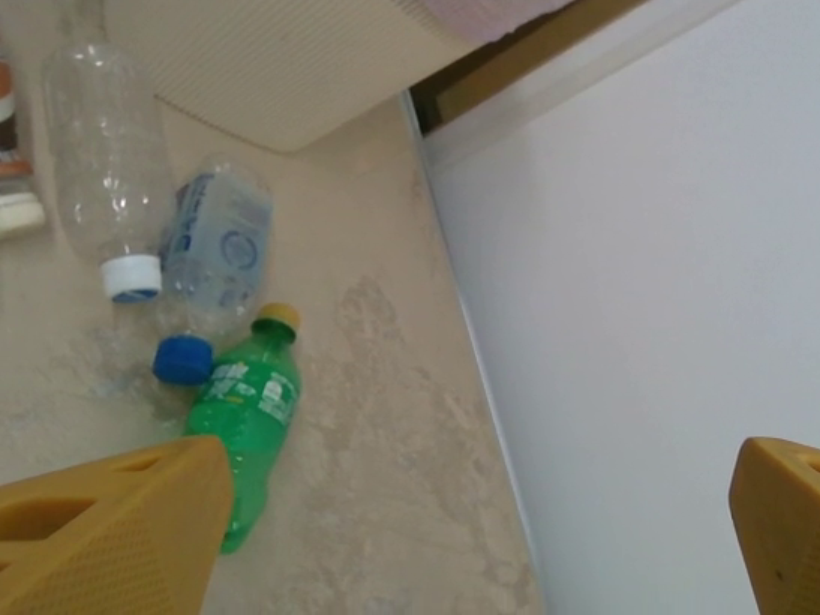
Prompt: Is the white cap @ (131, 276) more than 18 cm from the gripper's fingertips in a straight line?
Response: Yes.

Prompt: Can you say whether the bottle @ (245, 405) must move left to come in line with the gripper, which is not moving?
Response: No.

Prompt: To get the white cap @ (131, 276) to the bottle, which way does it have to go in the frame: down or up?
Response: Down.

